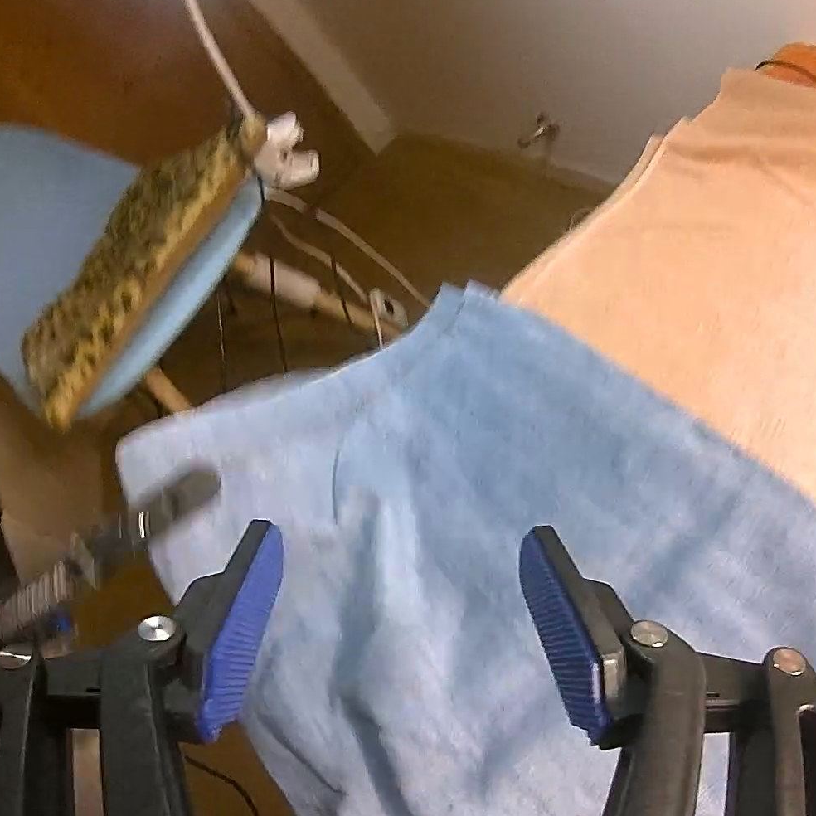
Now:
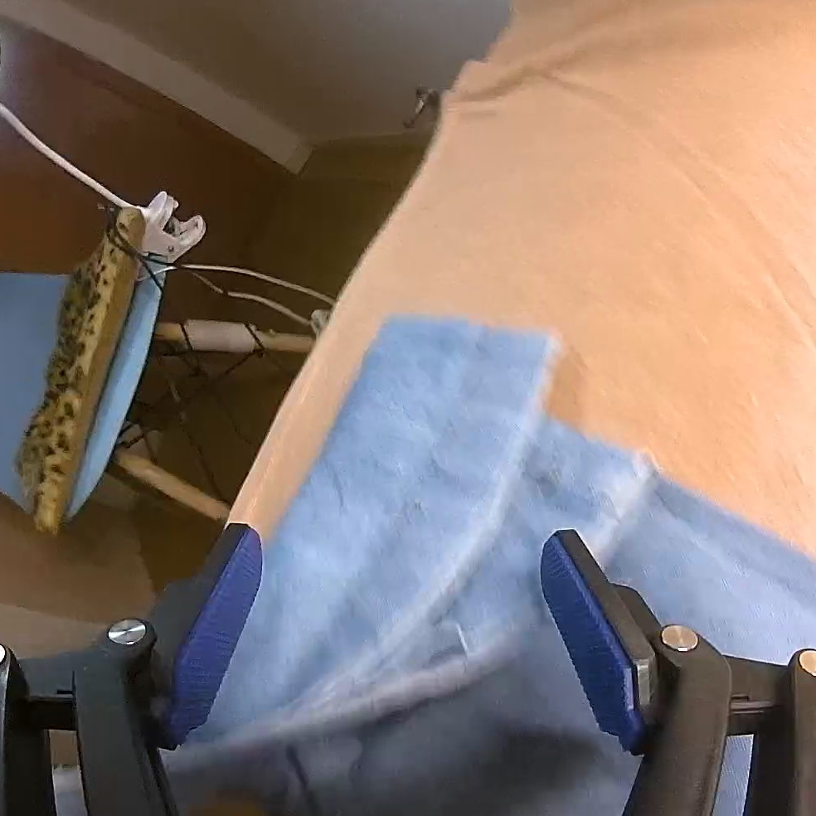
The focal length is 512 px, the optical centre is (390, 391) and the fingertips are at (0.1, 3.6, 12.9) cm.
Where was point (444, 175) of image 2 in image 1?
[641, 211]
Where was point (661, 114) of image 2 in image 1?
out of view
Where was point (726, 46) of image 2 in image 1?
out of view
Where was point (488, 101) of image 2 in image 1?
[696, 162]
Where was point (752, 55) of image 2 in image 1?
out of view
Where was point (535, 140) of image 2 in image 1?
[744, 214]
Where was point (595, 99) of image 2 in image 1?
[799, 200]
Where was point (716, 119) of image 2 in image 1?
out of view
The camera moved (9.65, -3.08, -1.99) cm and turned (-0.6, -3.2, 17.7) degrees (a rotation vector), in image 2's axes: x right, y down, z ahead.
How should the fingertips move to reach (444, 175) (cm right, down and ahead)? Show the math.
Match in image 1: (641, 211)
Lens distortion: too large to triangulate
Estimated depth ~ 28.4 cm
Right of the camera ~ 3.2 cm
Down from the camera ~ -12.8 cm
From the fingertips = (right, down, depth) - fingertips = (3.2, -12.8, 28.4) - (0.1, 3.6, 12.9) = (3.1, -16.4, 15.5) cm
Is that point where the fingertips would close? no
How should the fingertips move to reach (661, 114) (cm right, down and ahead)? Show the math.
Match in image 1: out of view, so can't triangulate
Estimated depth ~ 17.3 cm
Right of the camera ~ 11.6 cm
Down from the camera ~ -11.8 cm
From the fingertips = (right, down, depth) - fingertips = (11.6, -11.8, 17.3) - (0.1, 3.6, 12.9) = (11.5, -15.4, 4.4) cm
Is that point where the fingertips would close? no
